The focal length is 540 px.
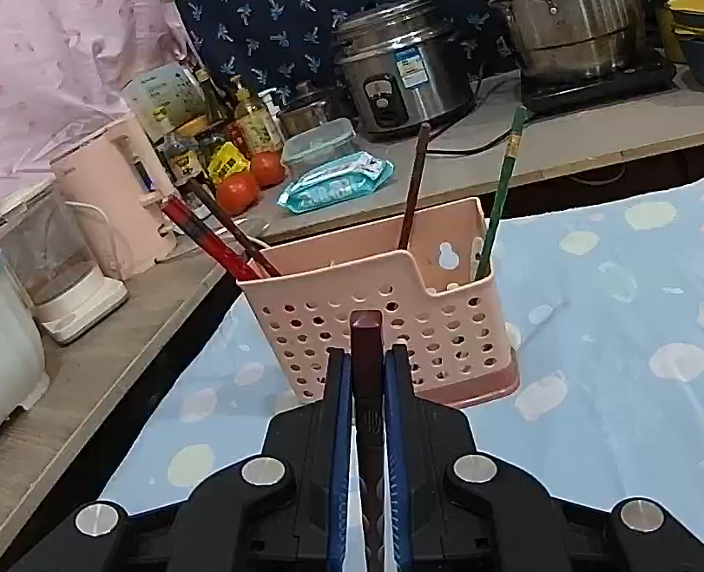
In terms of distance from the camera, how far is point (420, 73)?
0.963 meters

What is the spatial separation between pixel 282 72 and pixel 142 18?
16.06 inches

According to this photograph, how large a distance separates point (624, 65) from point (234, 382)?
2.585ft

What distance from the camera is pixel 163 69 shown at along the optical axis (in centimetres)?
128.0

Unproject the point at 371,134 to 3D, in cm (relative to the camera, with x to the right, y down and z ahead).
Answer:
(3.9, -31.2, 108.1)

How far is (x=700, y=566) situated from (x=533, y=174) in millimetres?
699

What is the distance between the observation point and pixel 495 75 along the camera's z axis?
48.14 inches

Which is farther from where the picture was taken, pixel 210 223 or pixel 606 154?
pixel 210 223

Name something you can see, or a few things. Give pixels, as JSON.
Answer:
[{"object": "dark brown chopstick", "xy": [371, 518]}]

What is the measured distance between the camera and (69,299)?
73.9 centimetres

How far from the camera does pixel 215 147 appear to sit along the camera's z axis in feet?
3.893

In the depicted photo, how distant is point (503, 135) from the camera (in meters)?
0.829

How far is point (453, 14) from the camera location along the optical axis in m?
1.144

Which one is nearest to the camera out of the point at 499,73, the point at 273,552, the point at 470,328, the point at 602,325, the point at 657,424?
the point at 273,552

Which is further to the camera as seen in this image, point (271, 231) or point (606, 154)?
point (271, 231)

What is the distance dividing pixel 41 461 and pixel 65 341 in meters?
0.281

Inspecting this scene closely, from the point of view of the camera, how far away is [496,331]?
0.390 m

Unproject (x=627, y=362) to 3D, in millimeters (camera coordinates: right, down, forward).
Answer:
(212, 63, 378)
